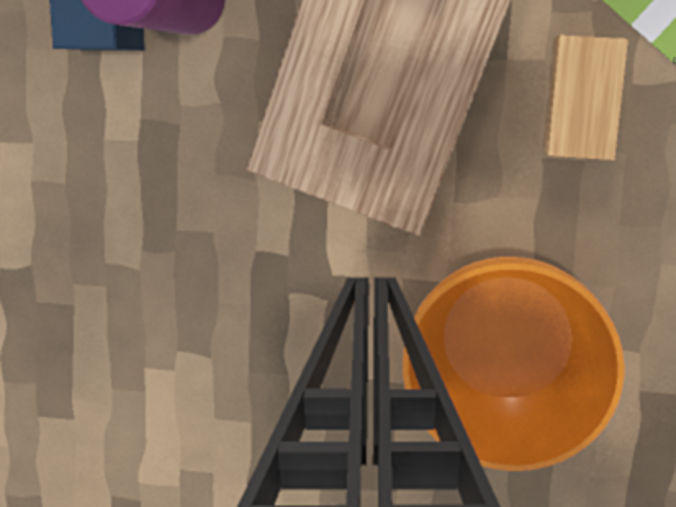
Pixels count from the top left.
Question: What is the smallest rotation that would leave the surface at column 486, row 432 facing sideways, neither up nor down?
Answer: 20°

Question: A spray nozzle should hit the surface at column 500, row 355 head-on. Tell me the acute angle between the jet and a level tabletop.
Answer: 90°

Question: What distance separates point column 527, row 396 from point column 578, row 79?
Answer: 12.1 cm

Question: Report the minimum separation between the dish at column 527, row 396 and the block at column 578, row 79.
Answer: 3.6 cm

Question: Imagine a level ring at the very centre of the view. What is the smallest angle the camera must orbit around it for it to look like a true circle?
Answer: 18°

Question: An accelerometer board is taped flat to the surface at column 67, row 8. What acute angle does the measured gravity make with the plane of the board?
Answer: 90°

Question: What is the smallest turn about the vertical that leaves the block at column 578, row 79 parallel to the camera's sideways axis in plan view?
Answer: 88°

